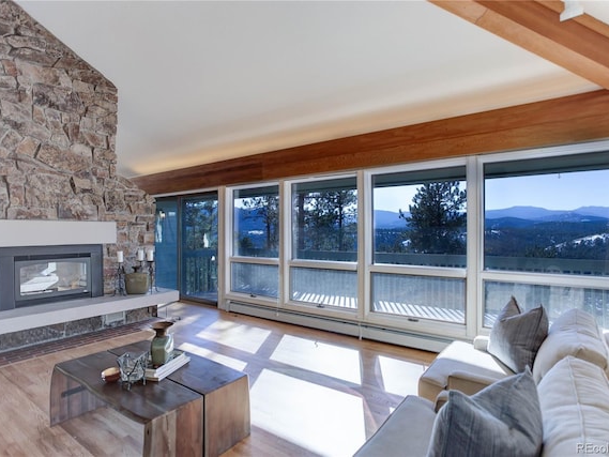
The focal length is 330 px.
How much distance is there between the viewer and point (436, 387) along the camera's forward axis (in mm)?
1970

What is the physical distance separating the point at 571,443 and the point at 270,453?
1628 millimetres

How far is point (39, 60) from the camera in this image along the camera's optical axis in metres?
3.94

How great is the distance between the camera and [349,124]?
161 inches

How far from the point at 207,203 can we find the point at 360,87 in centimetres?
354

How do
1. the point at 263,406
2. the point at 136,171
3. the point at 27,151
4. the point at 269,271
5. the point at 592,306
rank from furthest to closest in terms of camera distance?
the point at 136,171, the point at 269,271, the point at 27,151, the point at 592,306, the point at 263,406

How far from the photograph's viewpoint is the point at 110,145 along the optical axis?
4.63 meters

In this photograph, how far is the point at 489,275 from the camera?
3.34m

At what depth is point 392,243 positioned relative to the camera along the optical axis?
13.2 feet

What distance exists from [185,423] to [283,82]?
3222mm

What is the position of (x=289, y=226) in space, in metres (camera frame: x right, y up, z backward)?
(-0.22, 0.03, -4.86)

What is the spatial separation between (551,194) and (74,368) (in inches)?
162

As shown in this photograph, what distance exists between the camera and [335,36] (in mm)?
2882

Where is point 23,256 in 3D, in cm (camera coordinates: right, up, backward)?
(-318, -31, -375)

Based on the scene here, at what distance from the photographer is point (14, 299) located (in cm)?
367

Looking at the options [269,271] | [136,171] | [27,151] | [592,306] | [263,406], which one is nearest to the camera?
[263,406]

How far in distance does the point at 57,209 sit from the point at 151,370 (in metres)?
3.11

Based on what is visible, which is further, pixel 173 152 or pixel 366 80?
pixel 173 152

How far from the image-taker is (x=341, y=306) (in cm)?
433

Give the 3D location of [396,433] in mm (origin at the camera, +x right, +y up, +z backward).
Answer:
(402, -898, -1455)

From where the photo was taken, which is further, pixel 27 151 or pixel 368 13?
pixel 27 151

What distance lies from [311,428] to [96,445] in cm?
133

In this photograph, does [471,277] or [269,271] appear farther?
[269,271]
